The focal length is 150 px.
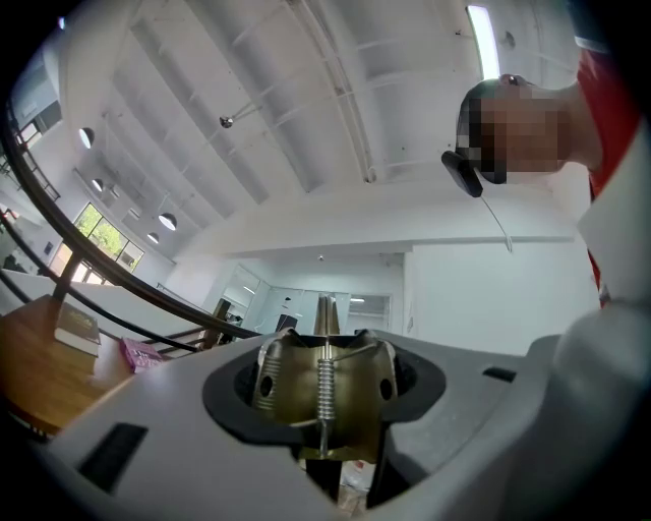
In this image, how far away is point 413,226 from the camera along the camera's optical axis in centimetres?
159.4

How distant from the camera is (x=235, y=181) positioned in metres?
3.227

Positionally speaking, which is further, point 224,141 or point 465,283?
point 224,141

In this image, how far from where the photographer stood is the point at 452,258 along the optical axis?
1282 mm

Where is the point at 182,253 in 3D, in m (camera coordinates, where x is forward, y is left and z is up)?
(4.796, 5.682, 0.197)

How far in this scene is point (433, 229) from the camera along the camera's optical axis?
1.465 metres

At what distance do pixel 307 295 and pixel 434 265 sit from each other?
3.414m

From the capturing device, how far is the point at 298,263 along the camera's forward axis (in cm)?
500.4

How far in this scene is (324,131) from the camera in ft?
6.703

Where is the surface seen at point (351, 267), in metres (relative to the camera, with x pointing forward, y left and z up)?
(4.210, -0.723, -0.231)

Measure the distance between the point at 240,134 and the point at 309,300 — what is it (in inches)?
164.45

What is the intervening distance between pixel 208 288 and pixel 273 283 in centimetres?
210.0

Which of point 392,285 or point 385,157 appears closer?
point 385,157

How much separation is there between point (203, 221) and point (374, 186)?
567.8cm

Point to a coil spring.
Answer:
(321, 383)

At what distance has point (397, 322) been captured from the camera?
2900 millimetres

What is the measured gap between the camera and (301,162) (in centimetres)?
260.5

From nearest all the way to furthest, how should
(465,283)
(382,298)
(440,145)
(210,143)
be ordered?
1. (465,283)
2. (440,145)
3. (210,143)
4. (382,298)

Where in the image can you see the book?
[76, 329]
